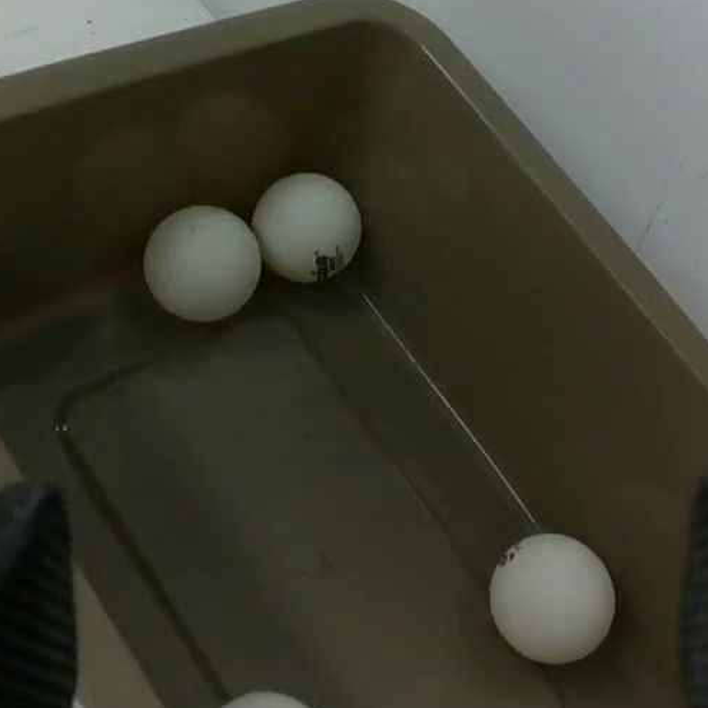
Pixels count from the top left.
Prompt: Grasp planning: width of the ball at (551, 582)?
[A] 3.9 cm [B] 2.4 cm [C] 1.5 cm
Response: A

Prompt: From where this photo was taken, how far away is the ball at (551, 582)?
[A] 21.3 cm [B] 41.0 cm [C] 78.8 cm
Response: B

